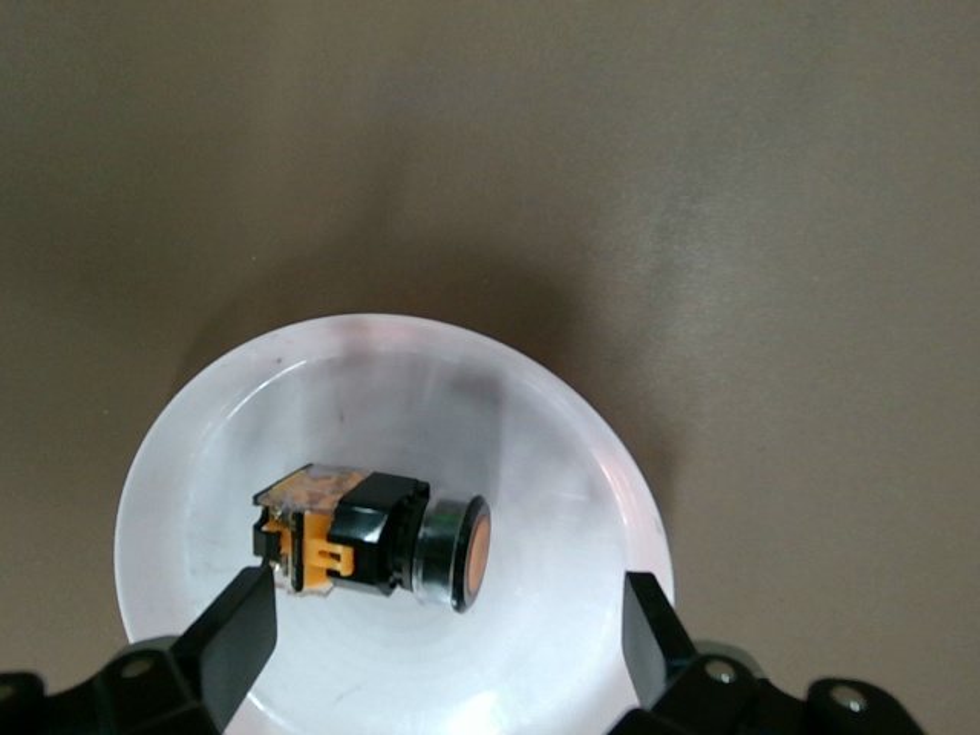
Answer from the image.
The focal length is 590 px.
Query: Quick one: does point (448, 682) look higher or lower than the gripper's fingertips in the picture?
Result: Lower.
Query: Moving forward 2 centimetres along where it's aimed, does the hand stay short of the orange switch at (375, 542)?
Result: No.
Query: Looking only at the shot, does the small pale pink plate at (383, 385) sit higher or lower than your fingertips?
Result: Higher.
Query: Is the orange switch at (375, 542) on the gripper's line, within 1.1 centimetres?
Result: No.
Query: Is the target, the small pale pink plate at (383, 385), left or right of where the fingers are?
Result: Left.
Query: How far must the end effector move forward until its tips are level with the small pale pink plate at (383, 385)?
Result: 4.0 centimetres.
